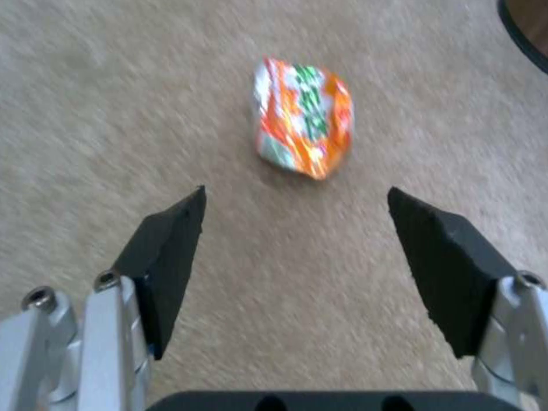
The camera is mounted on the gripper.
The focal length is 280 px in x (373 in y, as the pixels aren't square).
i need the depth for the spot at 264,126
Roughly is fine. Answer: 28 cm
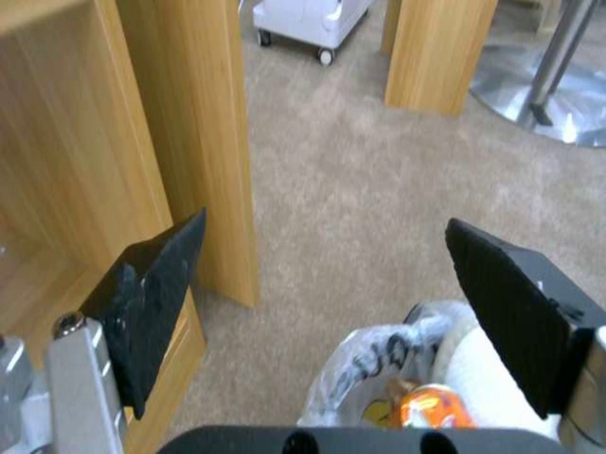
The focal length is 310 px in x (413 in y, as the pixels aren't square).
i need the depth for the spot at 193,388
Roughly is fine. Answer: 48 cm
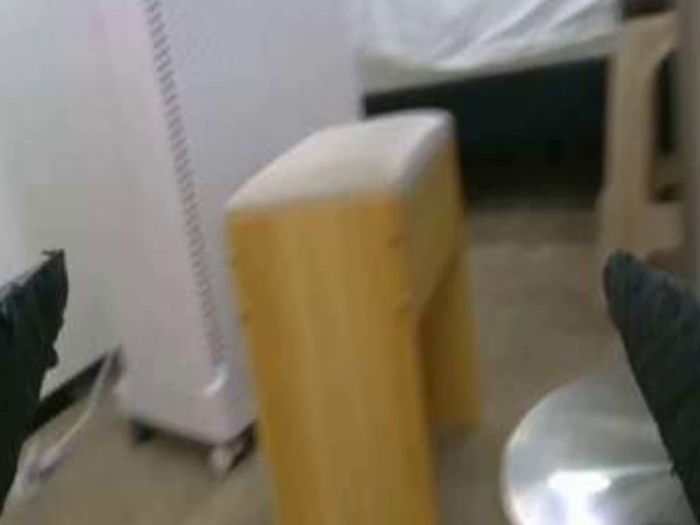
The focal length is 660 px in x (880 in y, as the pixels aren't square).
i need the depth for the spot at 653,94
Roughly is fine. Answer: 141 cm
